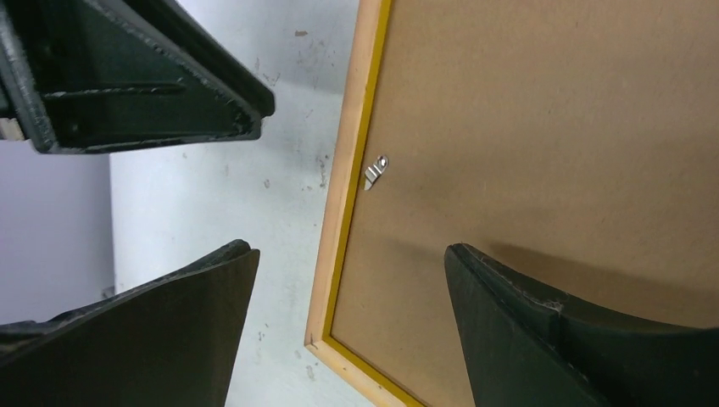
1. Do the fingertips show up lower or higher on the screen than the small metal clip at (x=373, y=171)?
lower
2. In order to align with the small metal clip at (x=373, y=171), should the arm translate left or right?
right
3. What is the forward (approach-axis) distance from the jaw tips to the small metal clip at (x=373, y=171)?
about 6.0 centimetres
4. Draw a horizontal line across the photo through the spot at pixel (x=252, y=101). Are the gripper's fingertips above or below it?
below
